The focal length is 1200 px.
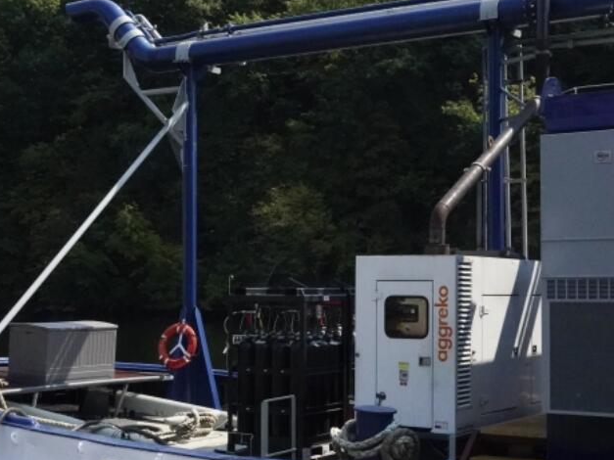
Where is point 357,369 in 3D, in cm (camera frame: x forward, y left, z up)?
(880, -37, -102)

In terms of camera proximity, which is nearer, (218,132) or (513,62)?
(513,62)

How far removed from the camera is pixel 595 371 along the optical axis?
781 cm

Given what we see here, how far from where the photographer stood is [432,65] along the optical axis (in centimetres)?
4299

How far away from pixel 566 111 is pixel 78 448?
15.4 ft

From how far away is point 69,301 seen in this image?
5356 centimetres

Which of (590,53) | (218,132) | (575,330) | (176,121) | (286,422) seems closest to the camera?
(575,330)

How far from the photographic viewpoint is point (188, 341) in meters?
13.2

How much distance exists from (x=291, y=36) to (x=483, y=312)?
474 centimetres

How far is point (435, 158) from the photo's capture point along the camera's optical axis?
42.6m

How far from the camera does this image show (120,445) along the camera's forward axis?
9.37 m

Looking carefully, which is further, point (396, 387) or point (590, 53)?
point (590, 53)

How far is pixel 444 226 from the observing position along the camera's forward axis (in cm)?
843

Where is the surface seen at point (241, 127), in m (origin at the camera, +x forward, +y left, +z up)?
(50.49, 2.78, 4.32)

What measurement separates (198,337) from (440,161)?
99.6 feet

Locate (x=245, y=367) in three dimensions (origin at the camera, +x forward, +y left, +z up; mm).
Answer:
(9784, 506, -1128)

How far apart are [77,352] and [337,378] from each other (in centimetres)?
434

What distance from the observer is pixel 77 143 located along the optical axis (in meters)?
57.4

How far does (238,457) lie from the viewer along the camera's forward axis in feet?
28.4

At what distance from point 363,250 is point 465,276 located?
3469 cm

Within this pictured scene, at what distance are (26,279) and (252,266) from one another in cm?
1539

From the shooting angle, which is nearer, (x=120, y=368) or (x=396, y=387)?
(x=396, y=387)

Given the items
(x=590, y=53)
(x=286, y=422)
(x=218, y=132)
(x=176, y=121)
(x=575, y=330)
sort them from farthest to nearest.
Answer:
1. (x=218, y=132)
2. (x=590, y=53)
3. (x=176, y=121)
4. (x=286, y=422)
5. (x=575, y=330)
